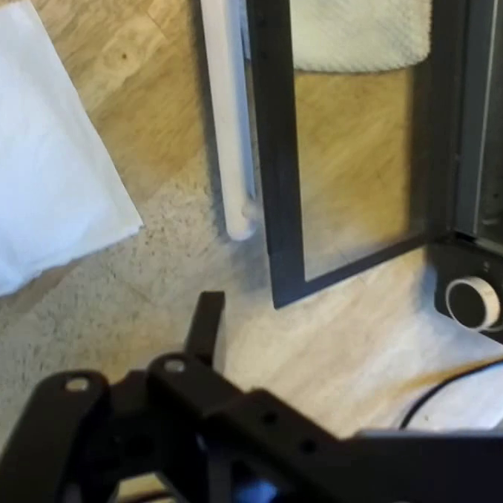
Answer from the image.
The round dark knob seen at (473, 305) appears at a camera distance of 16.6 in.
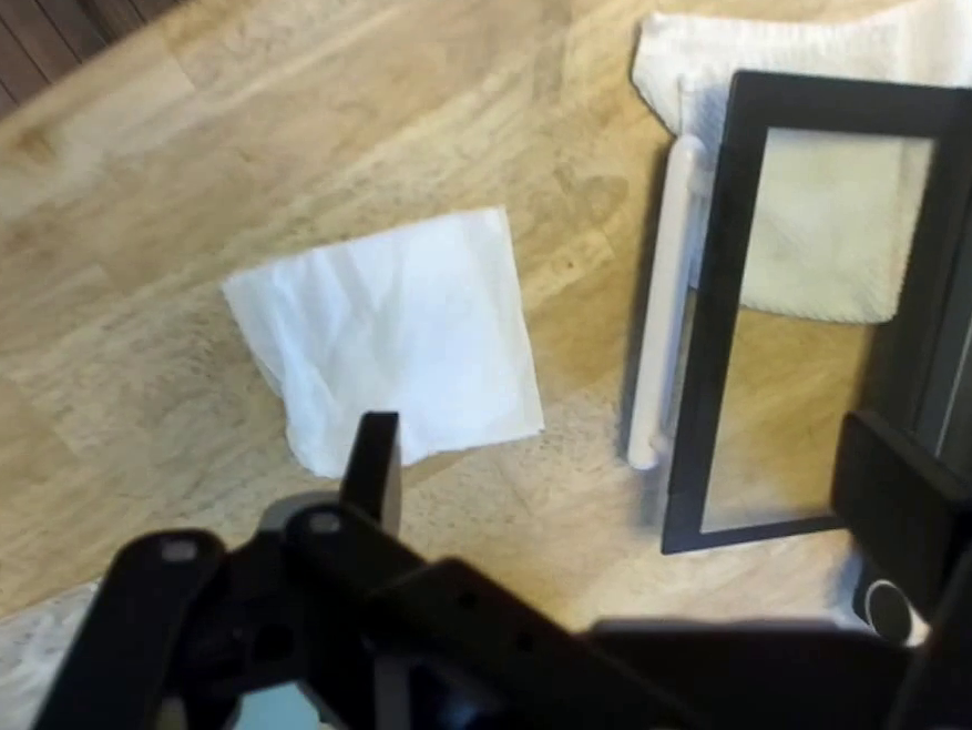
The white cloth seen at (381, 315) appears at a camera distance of 18.5 in.
